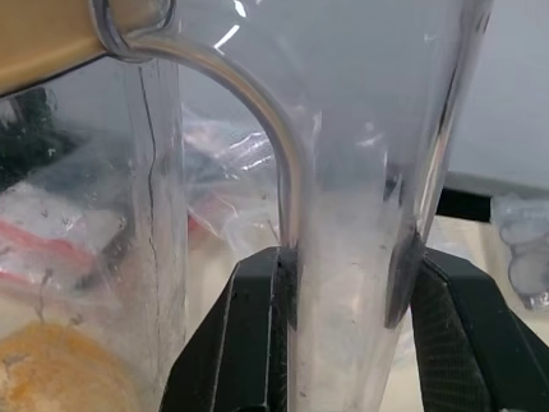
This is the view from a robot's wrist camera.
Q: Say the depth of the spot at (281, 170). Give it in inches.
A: 3.2 in
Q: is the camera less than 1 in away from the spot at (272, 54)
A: nope
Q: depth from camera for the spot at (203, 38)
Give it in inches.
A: 2.7 in
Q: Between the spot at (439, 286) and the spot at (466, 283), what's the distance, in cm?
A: 0.6 cm
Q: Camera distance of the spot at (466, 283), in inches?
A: 2.7 in
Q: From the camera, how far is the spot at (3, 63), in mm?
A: 65 mm
